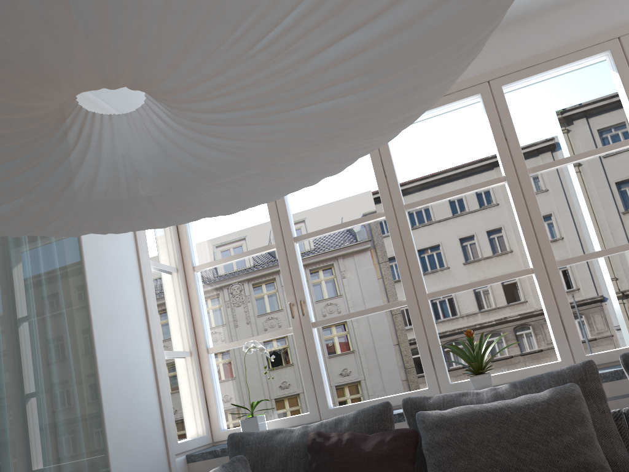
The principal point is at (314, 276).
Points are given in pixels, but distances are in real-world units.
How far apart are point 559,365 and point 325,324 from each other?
126 cm

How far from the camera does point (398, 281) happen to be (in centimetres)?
5987

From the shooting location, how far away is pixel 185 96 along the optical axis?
0.81m

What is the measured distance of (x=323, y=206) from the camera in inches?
2447

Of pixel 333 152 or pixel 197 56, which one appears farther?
pixel 333 152

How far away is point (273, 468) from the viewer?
7.91ft

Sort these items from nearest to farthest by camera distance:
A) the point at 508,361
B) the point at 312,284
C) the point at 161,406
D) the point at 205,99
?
the point at 205,99
the point at 161,406
the point at 508,361
the point at 312,284

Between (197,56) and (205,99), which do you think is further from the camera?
(205,99)

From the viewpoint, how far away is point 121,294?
2.77 meters

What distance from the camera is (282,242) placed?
330cm

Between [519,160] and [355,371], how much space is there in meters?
57.8

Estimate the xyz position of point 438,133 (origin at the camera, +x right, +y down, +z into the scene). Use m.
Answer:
(6.26, -7.20, 27.34)

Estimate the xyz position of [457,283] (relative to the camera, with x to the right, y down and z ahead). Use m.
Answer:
(15.00, 0.64, 57.06)

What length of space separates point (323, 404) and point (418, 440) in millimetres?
878

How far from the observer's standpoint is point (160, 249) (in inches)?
1468

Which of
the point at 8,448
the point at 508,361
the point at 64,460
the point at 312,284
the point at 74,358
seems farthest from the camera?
the point at 312,284

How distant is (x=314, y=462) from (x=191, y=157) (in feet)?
5.42

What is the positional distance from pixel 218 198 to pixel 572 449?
5.16 feet

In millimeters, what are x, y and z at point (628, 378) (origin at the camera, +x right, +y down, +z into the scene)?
(1261, 409, 2180)

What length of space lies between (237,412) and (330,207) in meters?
25.9

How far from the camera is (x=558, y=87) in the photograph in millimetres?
24186

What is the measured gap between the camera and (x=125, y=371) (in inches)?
104

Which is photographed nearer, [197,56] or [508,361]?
[197,56]
